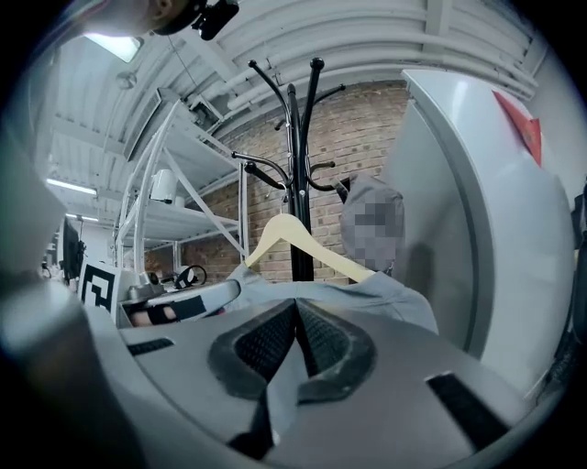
how far away is pixel column 282, row 154 from the camera in this shot
Give it in m. No need to be exact. Number only. 0.93
how far away is pixel column 302, row 213 from the camera in this shot
Give it in m. No need to be exact. Number only. 0.30
how far away is pixel column 200, row 165 from the camera in this shot
Give it in m. No need to be exact. Number only. 0.81
how far away is pixel column 267, row 127 from the camera in this shot
Give it in m. No need to be exact. Number only. 1.02
how far away is pixel column 357, row 131 from the camera in this shot
Give it in m. No need to be exact. Number only. 0.75
how far away is pixel column 254, row 110 from the camera in this shot
Give it in m. No need to be exact. Number only. 1.12
